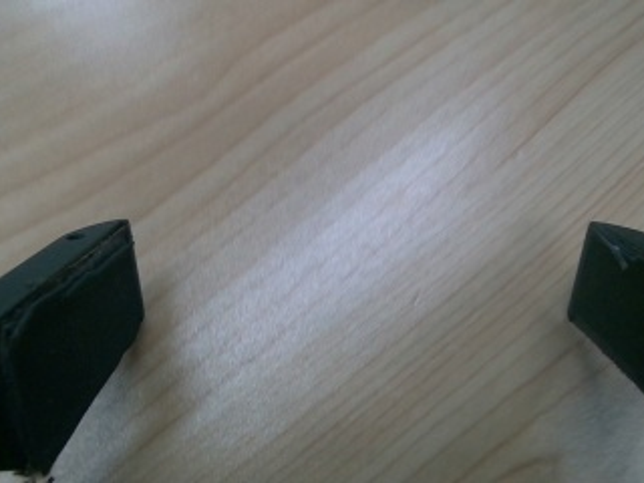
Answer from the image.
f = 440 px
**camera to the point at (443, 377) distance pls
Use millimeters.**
95 mm

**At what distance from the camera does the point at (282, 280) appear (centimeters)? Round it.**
10 cm

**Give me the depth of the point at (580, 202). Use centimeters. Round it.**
11 cm

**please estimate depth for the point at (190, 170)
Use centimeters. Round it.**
11 cm

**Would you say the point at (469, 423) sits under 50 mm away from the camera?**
No

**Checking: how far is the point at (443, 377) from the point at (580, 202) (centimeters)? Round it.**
6 cm

